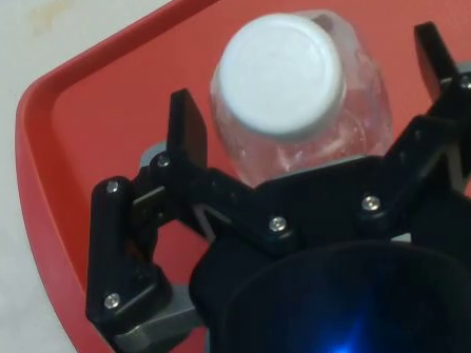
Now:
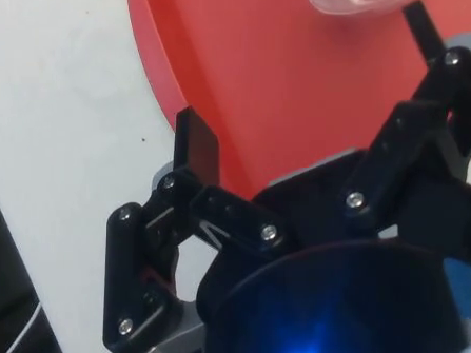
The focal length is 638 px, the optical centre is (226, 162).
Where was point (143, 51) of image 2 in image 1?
[39, 254]
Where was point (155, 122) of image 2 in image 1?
[57, 344]
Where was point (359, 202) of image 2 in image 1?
moved
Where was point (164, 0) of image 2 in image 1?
[67, 189]
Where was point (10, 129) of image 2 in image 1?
out of view
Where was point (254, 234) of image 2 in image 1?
moved
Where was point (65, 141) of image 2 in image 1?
out of view
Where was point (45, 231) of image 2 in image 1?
out of view
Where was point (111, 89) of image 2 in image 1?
out of view
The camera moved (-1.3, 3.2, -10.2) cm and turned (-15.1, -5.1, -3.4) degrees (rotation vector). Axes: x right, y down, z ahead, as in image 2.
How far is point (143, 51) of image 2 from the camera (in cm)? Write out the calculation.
In image 1: (39, 254)
Lens distortion: small
Without the rotation = (39, 254) rotated by (15.1, 5.1, 3.4) degrees = (100, 75)
Parallax in x = 100 − 143 = -43 px
Pixels from centre = 100 − 226 = -126 px
Depth = (focal length × move right − pixels from centre × move ahead) / parallax = (638 × (-1.3) − (-126) × (-10.2)) / (-43) = (-829.4 − 1285.2) / (-43) = -2114.6 / (-43) = 49.2 cm
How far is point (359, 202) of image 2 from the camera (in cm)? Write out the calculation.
In image 1: it moved, so can't triangulate
Estimated depth ≈ 14.2 cm
